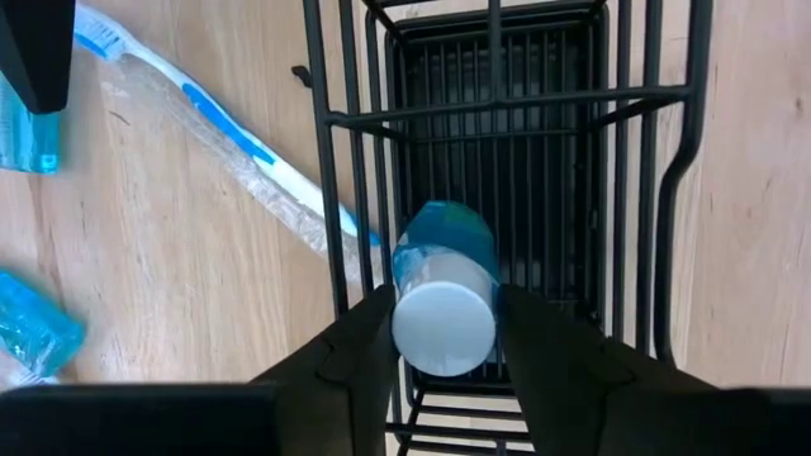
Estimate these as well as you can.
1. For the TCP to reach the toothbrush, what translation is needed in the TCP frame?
left: 6.0 in, up: 2.9 in, forward: 4.3 in
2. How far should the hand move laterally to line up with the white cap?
left: 0.1 in
